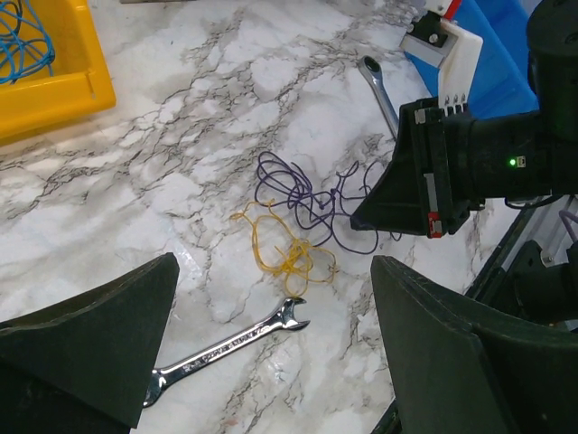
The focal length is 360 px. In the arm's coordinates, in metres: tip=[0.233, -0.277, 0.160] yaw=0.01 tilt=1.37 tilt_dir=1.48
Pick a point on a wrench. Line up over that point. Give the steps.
Wrench: at (282, 320)
Going straight down, the gripper lands at: (200, 324)
Offset right in the image: about 0.066 m
Offset up in the image: about 0.008 m
Image right, in the arm's axes = (cos(yaw), sin(yaw)) = (cos(0.01), sin(0.01)) = (1.000, 0.010)
Image up, in the arm's axes = (-sin(yaw), cos(yaw)) = (-0.010, 1.000)
Move = offset right * image right + offset up * image up = 0.066 * (1.000, 0.010) + 0.008 * (-0.010, 1.000) = (0.066, 0.009) m
New position = tip + move = (0.233, -0.277) + (0.066, 0.009) = (0.299, -0.268) m
Distance to move = sqrt(0.066^2 + 0.009^2) = 0.067 m
Lined up to begin with (within 0.02 m)? 0.067 >= 0.02, so no
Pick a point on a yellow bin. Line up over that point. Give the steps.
Yellow bin: at (41, 99)
Going straight down, the gripper lands at: (200, 324)
Offset right in the image: about -0.132 m
Offset up in the image: about 0.128 m
Image right, in the arm's axes = (cos(yaw), sin(yaw)) = (cos(0.01), sin(0.01)) = (1.000, 0.010)
Image up, in the arm's axes = (-sin(yaw), cos(yaw)) = (-0.010, 1.000)
Move = offset right * image right + offset up * image up = -0.132 * (1.000, 0.010) + 0.128 * (-0.010, 1.000) = (-0.133, 0.127) m
New position = tip + move = (0.233, -0.277) + (-0.133, 0.127) = (0.100, -0.150) m
Distance to move = sqrt((-0.133)^2 + 0.127^2) = 0.184 m
Lined up to begin with (within 0.02 m)? 0.184 >= 0.02, so no
